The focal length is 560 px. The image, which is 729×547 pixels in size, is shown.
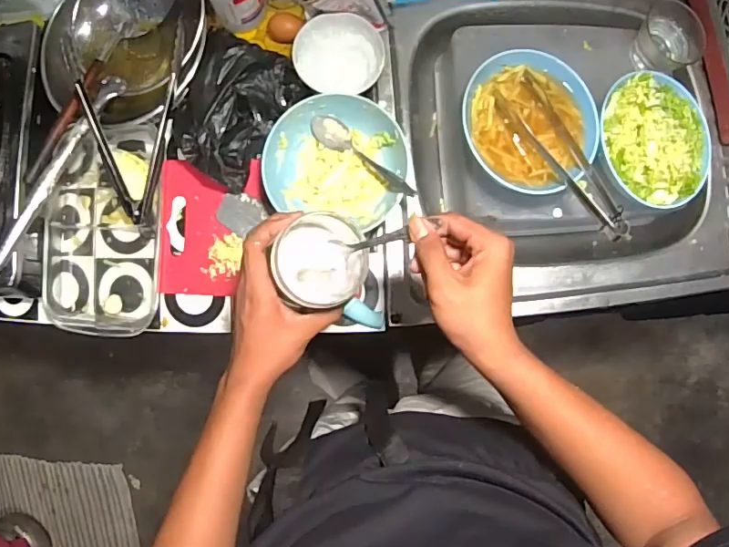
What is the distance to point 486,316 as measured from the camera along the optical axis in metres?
0.45

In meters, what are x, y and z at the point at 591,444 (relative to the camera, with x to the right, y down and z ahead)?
(0.191, 0.149, 0.432)

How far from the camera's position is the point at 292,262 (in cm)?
58.6

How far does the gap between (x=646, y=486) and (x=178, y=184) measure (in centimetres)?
67.1

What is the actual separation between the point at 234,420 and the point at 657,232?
0.71 m

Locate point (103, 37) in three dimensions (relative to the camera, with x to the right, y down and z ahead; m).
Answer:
(-0.371, -0.330, 0.685)

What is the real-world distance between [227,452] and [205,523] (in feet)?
0.24

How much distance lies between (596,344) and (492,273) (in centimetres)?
126.5

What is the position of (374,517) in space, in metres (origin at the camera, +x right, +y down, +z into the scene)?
(0.011, 0.178, 0.380)

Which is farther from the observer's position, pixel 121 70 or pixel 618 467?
pixel 121 70

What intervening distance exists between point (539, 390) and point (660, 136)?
0.42 meters

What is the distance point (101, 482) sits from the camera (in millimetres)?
1522

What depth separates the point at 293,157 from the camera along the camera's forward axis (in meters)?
0.71

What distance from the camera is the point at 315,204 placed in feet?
2.30

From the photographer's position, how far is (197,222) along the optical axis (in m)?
0.73

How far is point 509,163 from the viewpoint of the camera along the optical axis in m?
0.66

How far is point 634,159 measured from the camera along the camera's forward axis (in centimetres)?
65.8

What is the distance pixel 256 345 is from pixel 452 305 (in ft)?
0.63

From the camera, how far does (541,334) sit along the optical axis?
1507 millimetres
